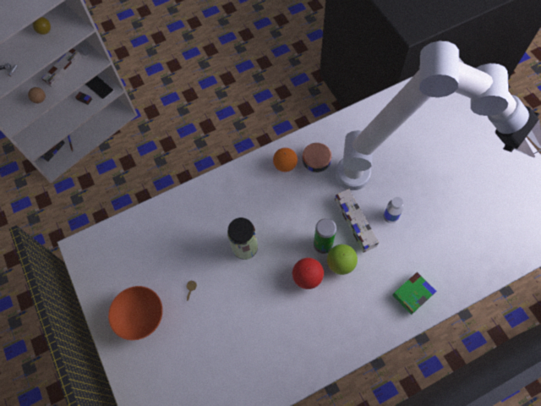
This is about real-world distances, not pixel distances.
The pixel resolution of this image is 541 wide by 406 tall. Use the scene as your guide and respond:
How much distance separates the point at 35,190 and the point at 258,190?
1.459 metres

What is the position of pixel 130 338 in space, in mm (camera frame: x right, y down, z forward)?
(-353, 342, 1332)

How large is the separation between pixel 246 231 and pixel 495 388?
66.8cm

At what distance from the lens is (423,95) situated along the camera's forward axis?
110.2cm

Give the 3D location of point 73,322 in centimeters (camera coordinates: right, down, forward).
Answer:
(-53.1, 32.2, 142.0)

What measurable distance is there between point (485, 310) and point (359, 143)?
125.8cm

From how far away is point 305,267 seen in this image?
1.353 metres

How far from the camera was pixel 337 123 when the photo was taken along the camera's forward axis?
1611 millimetres

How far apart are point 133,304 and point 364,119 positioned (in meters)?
0.862

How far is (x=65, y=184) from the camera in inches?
99.13

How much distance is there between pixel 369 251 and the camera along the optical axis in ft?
4.736

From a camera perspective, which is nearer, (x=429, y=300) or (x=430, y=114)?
(x=429, y=300)

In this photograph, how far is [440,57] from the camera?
103.4 centimetres

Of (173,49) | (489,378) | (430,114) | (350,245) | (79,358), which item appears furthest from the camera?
(173,49)

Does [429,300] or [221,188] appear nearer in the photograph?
[429,300]

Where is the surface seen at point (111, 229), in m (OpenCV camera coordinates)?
(-0.451, 0.075, 1.495)

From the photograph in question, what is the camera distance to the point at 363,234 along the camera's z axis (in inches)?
55.99

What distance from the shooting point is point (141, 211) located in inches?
59.60

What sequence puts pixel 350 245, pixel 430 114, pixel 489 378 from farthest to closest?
pixel 430 114 → pixel 350 245 → pixel 489 378

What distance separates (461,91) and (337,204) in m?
0.508

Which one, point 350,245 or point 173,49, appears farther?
point 173,49

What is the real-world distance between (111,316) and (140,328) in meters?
0.082

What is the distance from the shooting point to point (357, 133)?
138.5 centimetres
